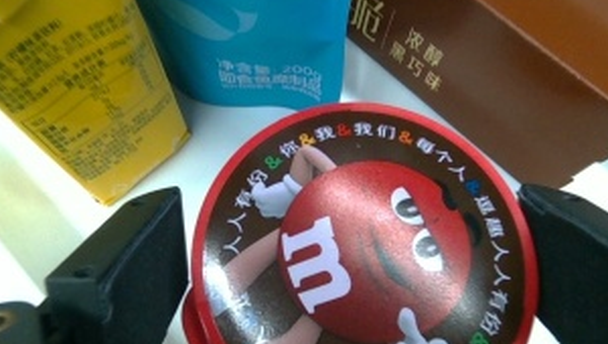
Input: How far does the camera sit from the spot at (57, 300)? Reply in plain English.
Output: 0.061 m, roughly.
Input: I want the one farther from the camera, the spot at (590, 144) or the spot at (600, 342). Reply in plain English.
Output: That would be the spot at (590, 144).
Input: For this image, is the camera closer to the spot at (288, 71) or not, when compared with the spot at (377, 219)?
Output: no
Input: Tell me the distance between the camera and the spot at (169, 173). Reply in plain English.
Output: Approximately 0.167 m.
